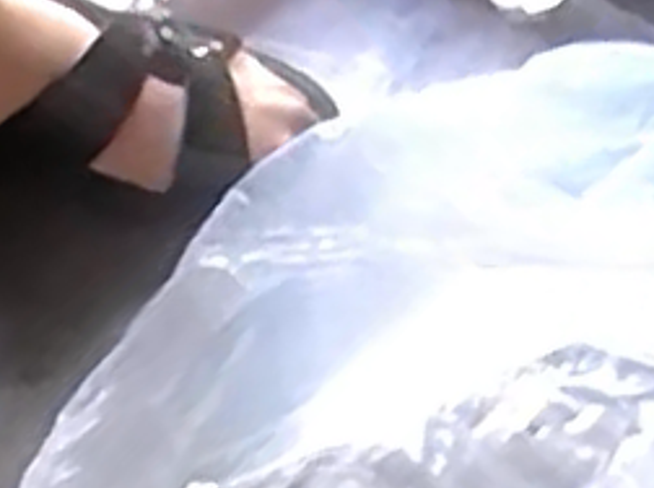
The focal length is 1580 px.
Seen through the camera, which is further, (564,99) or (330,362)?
(330,362)

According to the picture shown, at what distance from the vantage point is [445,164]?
48.3 centimetres

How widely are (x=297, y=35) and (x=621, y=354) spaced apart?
0.217 m

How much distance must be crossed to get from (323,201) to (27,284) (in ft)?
0.652

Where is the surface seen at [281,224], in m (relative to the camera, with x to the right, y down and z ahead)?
(-0.014, -0.006, 0.477)

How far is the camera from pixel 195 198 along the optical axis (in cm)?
62.8

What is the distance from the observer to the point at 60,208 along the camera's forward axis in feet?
2.106

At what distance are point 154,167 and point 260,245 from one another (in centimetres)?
16.6

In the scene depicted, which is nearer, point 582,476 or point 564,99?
point 564,99

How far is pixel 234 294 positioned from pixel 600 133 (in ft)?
0.402

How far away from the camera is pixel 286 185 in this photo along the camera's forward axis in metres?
0.480

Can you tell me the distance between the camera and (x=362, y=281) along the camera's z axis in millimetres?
555

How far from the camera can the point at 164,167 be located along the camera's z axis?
2.061 ft

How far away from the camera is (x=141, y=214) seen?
0.631m

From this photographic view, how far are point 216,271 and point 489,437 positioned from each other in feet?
0.588

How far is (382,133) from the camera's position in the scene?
48.6cm

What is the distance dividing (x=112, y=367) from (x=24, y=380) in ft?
0.541

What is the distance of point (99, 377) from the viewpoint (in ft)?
1.531

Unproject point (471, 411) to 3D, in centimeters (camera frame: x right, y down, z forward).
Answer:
(5.5, 6.4, 60.5)

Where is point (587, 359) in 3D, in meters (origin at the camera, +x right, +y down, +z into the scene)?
(0.101, 0.045, 0.613)
